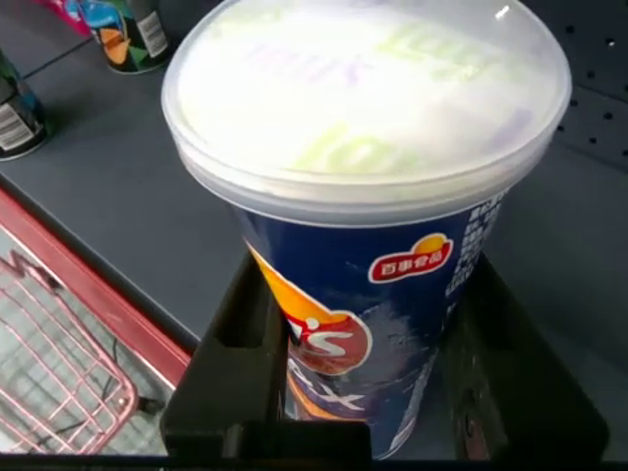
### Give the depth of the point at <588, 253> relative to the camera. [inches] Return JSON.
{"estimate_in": 11.4}

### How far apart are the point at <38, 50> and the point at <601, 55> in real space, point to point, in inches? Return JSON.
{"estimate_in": 20.8}

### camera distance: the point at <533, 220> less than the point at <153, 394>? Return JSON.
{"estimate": true}

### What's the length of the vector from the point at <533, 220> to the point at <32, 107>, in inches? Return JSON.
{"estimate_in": 16.0}

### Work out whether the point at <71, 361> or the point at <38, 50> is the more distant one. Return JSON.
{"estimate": "point at <71, 361>"}

